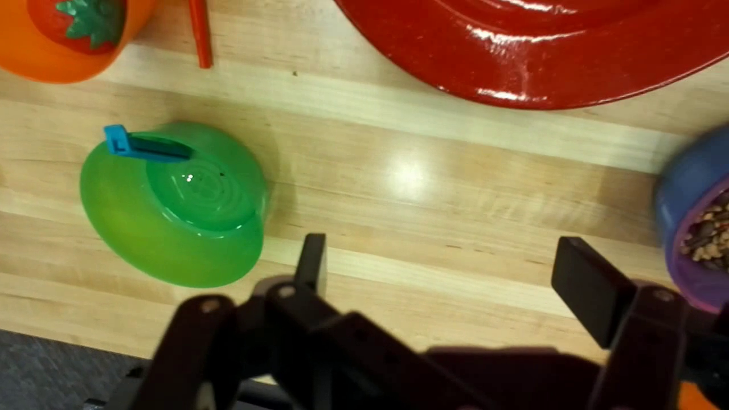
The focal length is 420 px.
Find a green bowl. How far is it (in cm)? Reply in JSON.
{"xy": [166, 245], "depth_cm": 31.5}
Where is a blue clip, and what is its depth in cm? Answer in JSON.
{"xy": [143, 148], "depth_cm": 24.5}
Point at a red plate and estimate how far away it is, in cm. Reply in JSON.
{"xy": [529, 80], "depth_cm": 21.7}
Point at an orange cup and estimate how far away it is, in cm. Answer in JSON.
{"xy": [57, 68], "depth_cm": 24.0}
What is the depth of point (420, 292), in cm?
34.4
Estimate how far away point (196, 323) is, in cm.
9.8
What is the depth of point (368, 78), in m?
0.251
